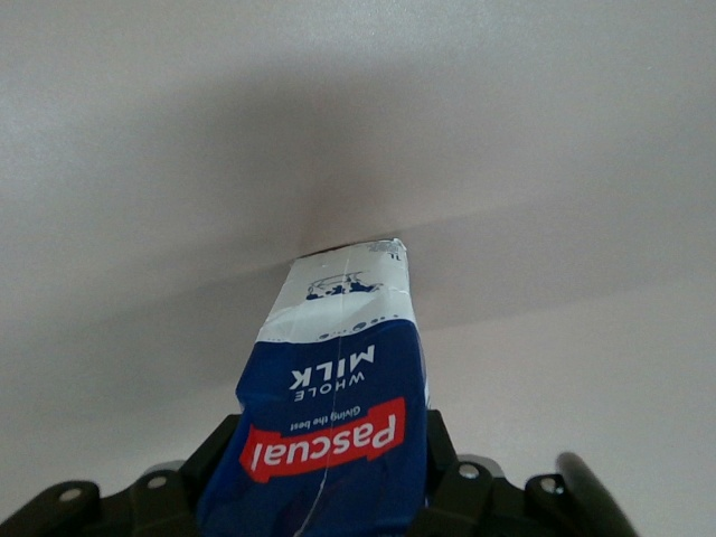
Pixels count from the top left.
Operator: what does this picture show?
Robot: a blue and white package of pascual whole milk with a red brand label sits between black gripper fingers, against a plain pale grey surface with soft shadows.
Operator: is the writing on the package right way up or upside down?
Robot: the writing is upside down in this view.
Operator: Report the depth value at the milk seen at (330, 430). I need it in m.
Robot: 0.130m.
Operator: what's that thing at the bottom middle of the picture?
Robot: it's a blue and white package of pascual whole milk.
